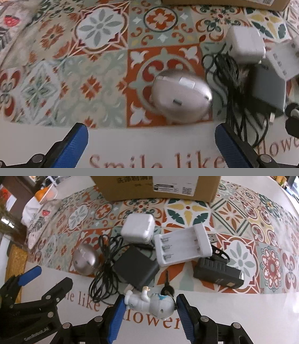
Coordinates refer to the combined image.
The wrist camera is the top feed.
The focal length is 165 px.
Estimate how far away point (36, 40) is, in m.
0.245
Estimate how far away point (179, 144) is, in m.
0.160
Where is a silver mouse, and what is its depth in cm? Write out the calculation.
Pixel: (181, 96)
Opposite edges: (151, 91), (211, 103)
Apparent size = √((211 − 151)² + (103 − 91)²) = 61 px
Actual size ≈ 6.0 cm
Distance from the camera = focal length × actual size ÷ apparent size = 165 × 6.0 ÷ 61 = 16.2 cm
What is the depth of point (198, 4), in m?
0.228
